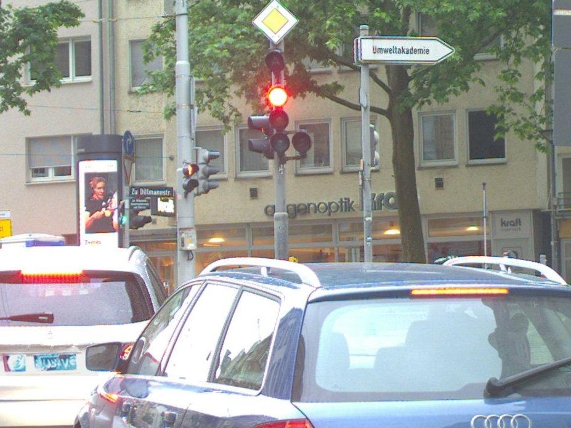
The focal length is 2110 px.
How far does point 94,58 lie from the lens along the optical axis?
215 feet

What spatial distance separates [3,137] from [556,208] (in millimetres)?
18332

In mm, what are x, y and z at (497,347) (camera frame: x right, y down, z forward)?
(706, 440, 7013)

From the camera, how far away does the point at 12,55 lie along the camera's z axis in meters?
54.4

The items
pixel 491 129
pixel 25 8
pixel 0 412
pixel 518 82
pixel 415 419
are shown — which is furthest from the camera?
pixel 491 129

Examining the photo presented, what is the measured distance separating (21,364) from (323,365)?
19.6 feet

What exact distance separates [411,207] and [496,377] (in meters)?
52.7

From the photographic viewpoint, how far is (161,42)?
2088 inches

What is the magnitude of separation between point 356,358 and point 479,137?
52543mm

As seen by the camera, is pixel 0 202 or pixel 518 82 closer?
pixel 0 202

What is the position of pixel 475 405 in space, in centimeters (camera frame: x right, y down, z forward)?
(61, 61, 673)

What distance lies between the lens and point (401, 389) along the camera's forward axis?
22.0 feet

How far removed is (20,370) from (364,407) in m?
6.21

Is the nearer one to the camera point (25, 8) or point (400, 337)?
point (400, 337)

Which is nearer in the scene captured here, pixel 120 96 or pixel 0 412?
pixel 0 412

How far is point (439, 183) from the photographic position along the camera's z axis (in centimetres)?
5931

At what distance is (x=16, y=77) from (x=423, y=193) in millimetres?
19396

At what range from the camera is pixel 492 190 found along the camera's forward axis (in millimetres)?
58675

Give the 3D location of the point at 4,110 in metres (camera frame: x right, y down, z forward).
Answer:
(-8.79, -3.21, 66.60)

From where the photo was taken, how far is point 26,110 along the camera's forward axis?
66.3 metres

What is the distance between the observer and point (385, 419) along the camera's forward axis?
664cm

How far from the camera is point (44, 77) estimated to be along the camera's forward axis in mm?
66109

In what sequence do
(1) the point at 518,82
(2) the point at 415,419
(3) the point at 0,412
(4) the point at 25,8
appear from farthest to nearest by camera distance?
(1) the point at 518,82 → (4) the point at 25,8 → (3) the point at 0,412 → (2) the point at 415,419
